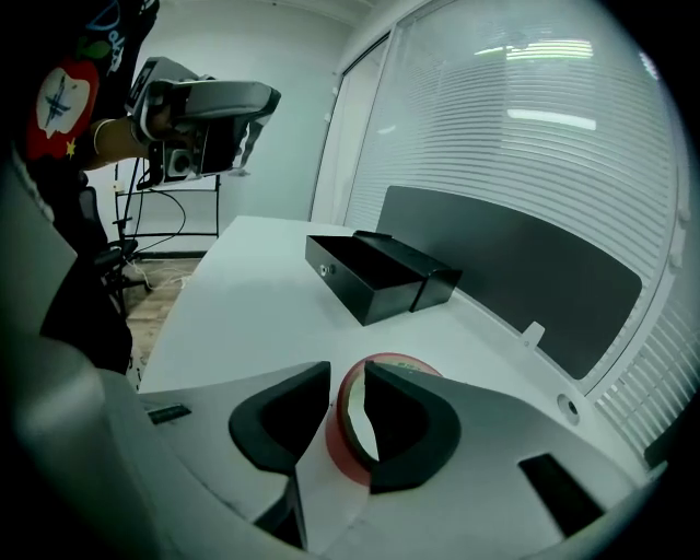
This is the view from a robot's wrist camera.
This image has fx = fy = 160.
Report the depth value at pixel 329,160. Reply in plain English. Its depth is about 150.3 cm.
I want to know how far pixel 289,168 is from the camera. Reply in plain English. 142.7 cm, roughly.
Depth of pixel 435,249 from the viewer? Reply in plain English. Roughly 45.7 cm.
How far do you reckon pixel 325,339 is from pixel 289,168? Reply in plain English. Roughly 181.4 cm in a straight line.
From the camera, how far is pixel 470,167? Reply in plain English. Pixel 470,167 sits about 37.3 cm away.
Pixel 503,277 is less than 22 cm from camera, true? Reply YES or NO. NO
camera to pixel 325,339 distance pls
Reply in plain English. I'd estimate 18.3 cm.
